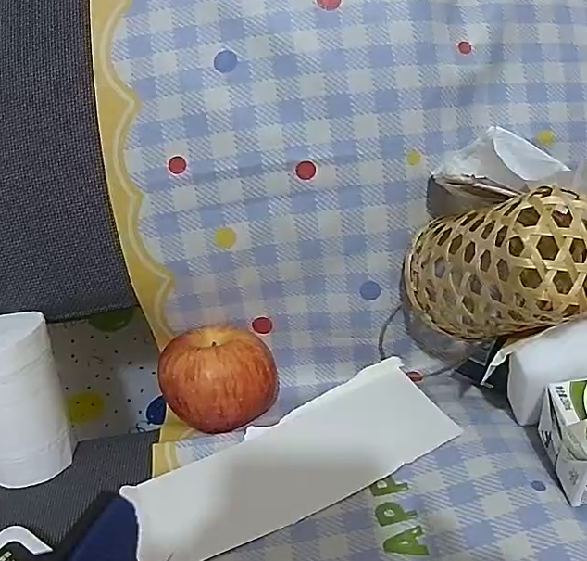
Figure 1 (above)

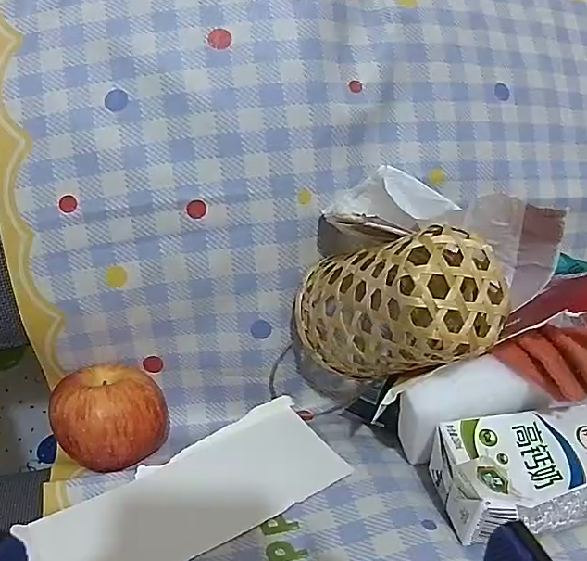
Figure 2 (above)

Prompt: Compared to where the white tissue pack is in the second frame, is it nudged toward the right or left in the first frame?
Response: Right

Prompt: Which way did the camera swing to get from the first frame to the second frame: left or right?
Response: Right

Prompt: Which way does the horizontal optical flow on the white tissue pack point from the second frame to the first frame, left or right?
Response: Right

